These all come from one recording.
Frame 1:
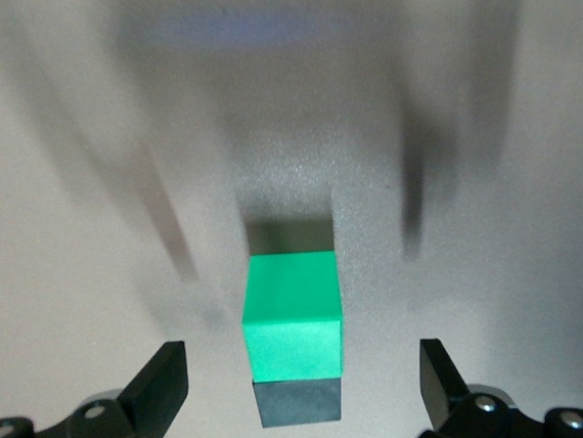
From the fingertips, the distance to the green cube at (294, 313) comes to 1.3 in.
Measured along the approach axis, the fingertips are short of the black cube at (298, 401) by 0.6 in.
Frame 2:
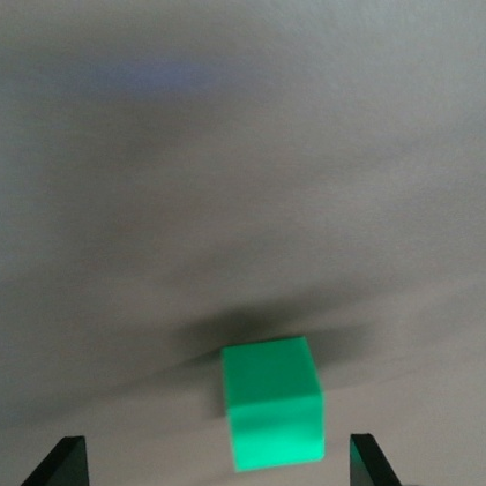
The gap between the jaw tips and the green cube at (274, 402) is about 1.0 in.
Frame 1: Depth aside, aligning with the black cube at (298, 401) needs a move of 0.1 in to the left and 1.3 in down.
